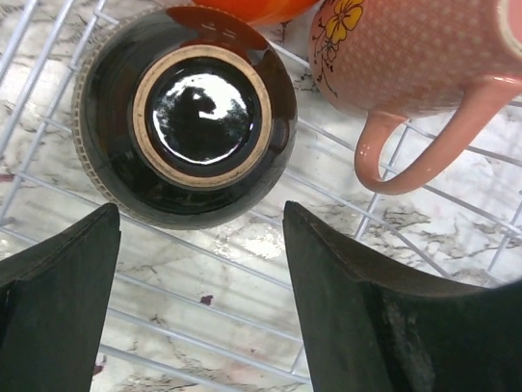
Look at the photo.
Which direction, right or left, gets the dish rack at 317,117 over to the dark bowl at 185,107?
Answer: left
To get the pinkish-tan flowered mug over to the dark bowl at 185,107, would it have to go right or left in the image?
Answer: left
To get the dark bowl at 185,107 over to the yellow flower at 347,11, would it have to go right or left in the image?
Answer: right
